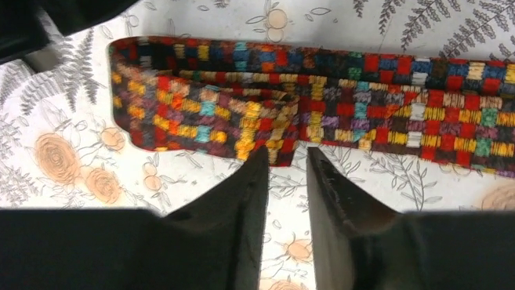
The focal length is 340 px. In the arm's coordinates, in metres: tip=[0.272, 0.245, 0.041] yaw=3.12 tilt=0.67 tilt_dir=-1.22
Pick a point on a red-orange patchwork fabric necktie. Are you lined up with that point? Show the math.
Red-orange patchwork fabric necktie: at (219, 98)
Going straight down, the gripper lands at: (296, 142)
Gap right in the picture: about -0.031 m
Gap up in the picture: about 0.023 m
Picture right, in the arm's axes = (cos(yaw), sin(yaw)) = (cos(3.12), sin(3.12)) = (-1.000, 0.022)
Picture up, in the arm's axes = (-sin(yaw), cos(yaw)) = (-0.022, -1.000)
Move = gap right * picture right + gap up * picture up = -0.031 * (-1.000, 0.022) + 0.023 * (-0.022, -1.000) = (0.030, -0.024) m
Goal = tip + move = (0.272, 0.245) + (0.030, -0.024) = (0.302, 0.221) m
Length of the move = sqrt(0.030^2 + (-0.024)^2) = 0.038 m
Lined up (within 0.02 m)? 0.038 >= 0.02, so no
